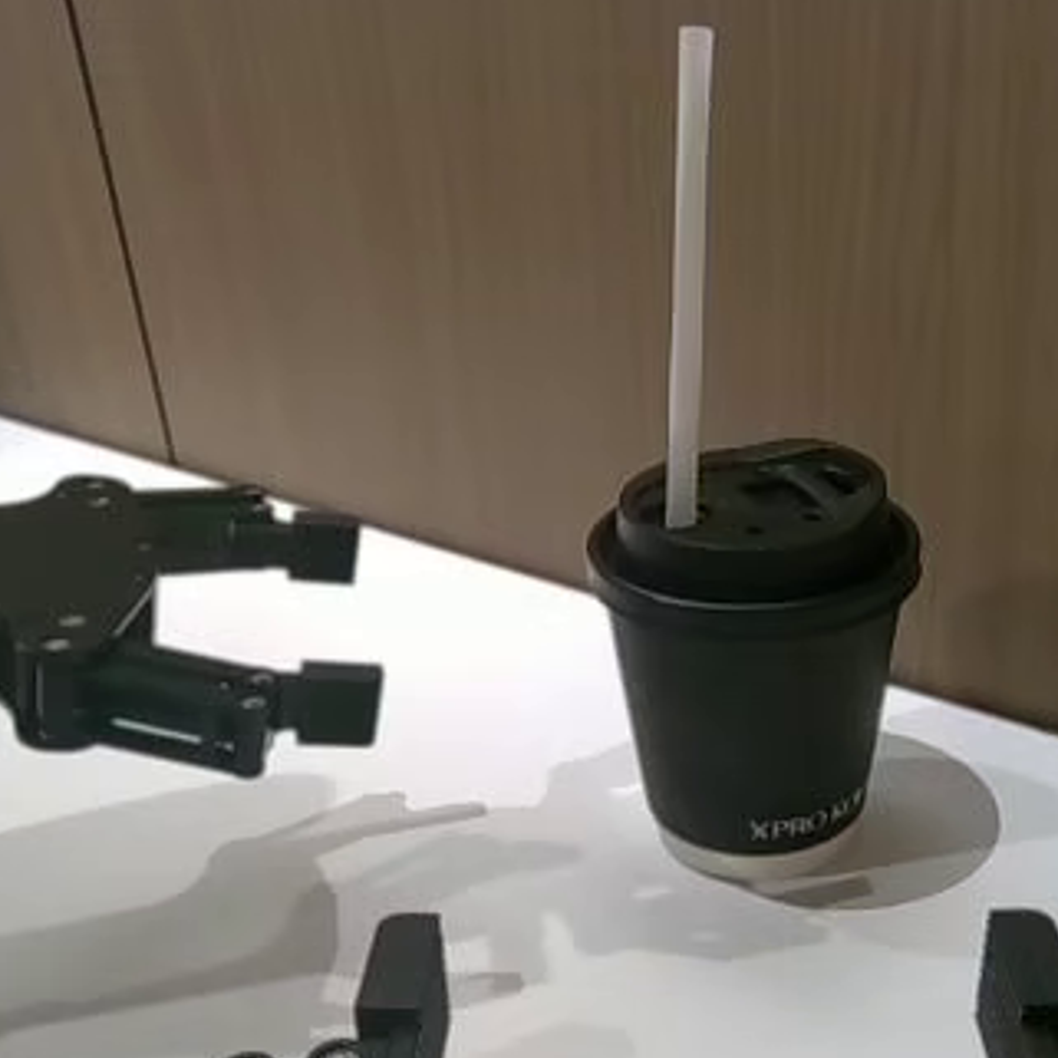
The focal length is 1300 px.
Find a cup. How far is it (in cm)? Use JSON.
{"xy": [753, 617], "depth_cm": 31.9}
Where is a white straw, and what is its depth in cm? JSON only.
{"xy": [674, 502], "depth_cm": 33.7}
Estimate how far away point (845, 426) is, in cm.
43.9
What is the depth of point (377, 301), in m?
0.56
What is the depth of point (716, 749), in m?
0.35
